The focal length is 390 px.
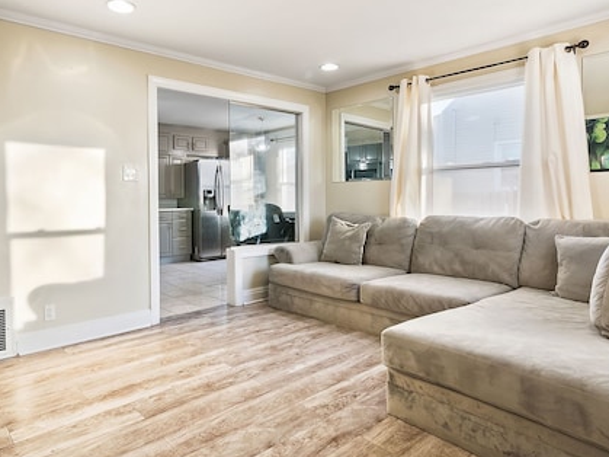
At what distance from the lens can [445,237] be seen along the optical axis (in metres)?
3.62

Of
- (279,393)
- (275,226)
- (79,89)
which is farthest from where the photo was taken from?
(275,226)

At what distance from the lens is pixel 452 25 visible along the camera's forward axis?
3.15 meters

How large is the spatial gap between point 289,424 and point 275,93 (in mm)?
3420

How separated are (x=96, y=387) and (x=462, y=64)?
3941 millimetres

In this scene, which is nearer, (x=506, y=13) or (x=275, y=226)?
(x=506, y=13)

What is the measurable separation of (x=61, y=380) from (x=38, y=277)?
83cm

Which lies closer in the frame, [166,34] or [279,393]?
[279,393]

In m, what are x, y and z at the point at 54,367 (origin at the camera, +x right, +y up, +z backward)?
(-1.66, -0.92, -2.47)

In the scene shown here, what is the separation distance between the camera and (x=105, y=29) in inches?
110

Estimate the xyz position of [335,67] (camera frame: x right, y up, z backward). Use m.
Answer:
(0.29, 1.67, -4.06)

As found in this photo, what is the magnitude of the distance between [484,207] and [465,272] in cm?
72

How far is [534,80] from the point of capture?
3.33 metres

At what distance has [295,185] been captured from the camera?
4762 millimetres

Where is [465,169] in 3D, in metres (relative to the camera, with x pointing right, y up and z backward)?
(1.45, 0.56, -3.89)

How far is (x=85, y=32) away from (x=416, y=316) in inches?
131

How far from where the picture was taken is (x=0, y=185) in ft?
8.07

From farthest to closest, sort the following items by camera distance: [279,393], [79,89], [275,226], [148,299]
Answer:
1. [275,226]
2. [148,299]
3. [79,89]
4. [279,393]

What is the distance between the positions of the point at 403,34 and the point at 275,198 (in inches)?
86.5

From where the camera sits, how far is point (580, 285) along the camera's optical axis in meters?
2.73

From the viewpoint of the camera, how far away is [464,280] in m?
3.38

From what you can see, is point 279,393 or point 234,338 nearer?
point 279,393

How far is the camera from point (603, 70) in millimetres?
3123
